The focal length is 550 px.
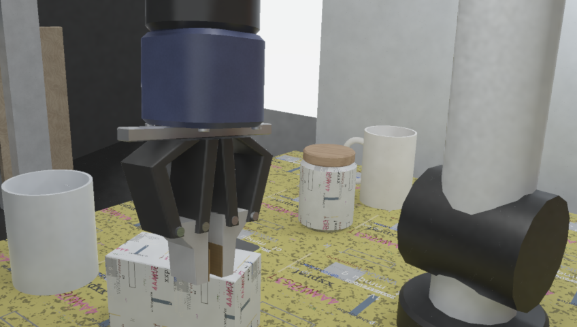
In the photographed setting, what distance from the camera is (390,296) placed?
59.2 centimetres

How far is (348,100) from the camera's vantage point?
3.845ft

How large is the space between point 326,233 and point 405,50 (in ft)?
1.583

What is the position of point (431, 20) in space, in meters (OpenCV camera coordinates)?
(0.266, -0.267, 1.027)

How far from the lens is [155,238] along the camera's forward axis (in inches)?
21.09

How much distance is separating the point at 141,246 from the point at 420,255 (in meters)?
0.257

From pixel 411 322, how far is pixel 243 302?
152 millimetres

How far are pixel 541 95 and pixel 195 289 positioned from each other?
0.323 metres

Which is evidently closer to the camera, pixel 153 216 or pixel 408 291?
pixel 153 216

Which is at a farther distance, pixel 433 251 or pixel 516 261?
pixel 433 251

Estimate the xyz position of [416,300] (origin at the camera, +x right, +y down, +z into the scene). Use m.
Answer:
(0.120, 0.128, 0.516)

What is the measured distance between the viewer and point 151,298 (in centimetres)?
49.1

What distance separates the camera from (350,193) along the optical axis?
0.744 m

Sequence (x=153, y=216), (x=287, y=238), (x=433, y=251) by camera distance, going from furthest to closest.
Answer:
(x=287, y=238), (x=433, y=251), (x=153, y=216)

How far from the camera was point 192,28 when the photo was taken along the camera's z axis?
0.245m

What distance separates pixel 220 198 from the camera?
0.280 m

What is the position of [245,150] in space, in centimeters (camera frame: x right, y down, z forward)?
(-2.3, -0.7, 29.5)

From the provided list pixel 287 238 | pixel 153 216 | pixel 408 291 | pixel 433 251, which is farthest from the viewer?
pixel 287 238

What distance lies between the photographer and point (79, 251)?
1.896 ft

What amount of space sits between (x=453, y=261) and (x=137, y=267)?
0.275 meters

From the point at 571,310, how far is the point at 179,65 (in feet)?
1.688

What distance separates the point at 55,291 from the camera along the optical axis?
0.571 metres
